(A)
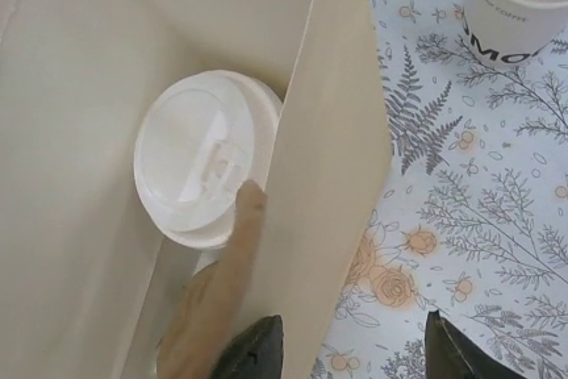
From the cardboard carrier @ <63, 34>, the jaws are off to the right as seen in the photo.
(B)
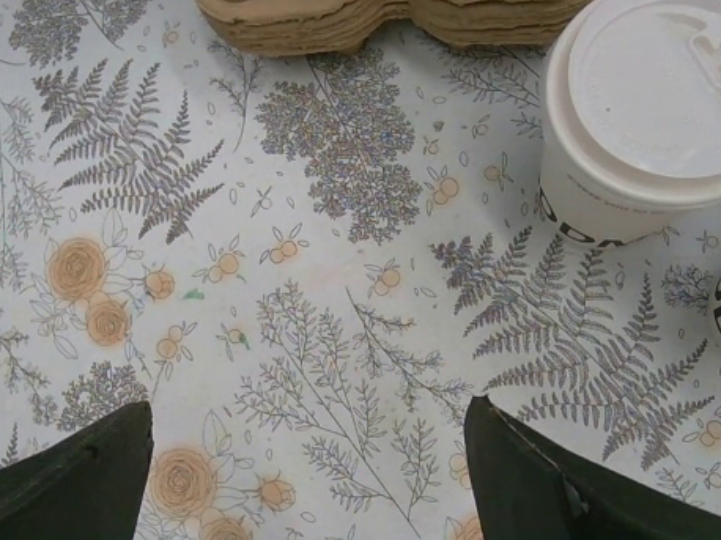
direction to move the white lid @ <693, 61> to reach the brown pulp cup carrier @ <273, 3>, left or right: left
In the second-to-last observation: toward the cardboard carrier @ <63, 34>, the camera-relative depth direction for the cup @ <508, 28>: closer
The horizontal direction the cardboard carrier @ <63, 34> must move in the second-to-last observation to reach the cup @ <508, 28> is right.
